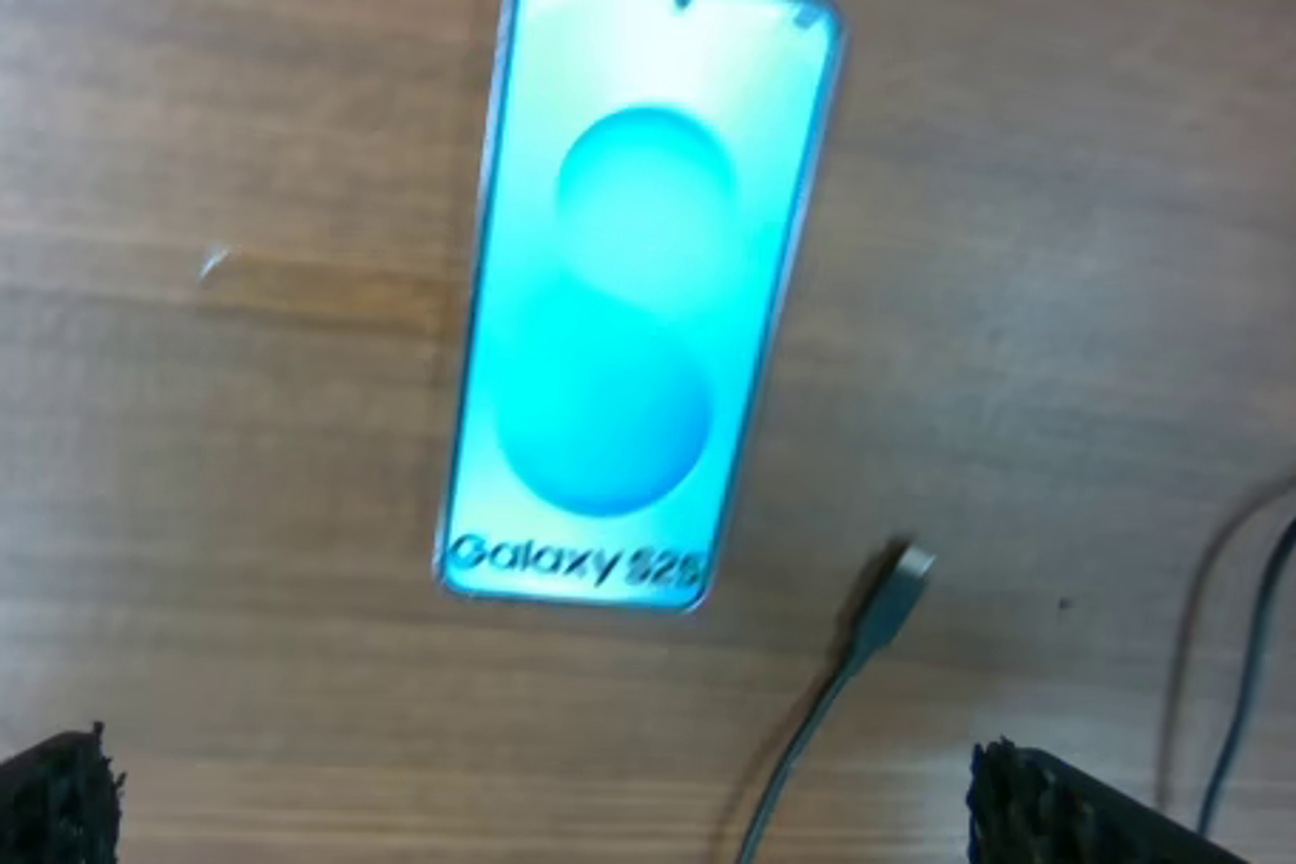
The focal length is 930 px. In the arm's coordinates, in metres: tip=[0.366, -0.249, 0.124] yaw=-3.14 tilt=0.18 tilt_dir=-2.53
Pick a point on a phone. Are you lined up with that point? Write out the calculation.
Phone: at (663, 63)
Where the gripper would land: (476, 418)
Offset right in the image ≈ 0.040 m
Offset up in the image ≈ 0.077 m
Image right, in the arm's axes = (cos(yaw), sin(yaw)) = (cos(-3.14), sin(-3.14)) = (-1.000, -0.002)
Image up, in the arm's axes = (-sin(yaw), cos(yaw)) = (0.002, -1.000)
Move = offset right × image right + offset up × image up = 0.040 × (-1.000, -0.002) + 0.077 × (0.002, -1.000) = (-0.040, -0.077) m
Goal = tip + move = (0.366, -0.249) + (-0.040, -0.077) = (0.326, -0.326) m
Length of the move = √((-0.040)² + (-0.077)²) = 0.087 m
Lined up (within 0.02 m)? 0.087 ≥ 0.02, so no
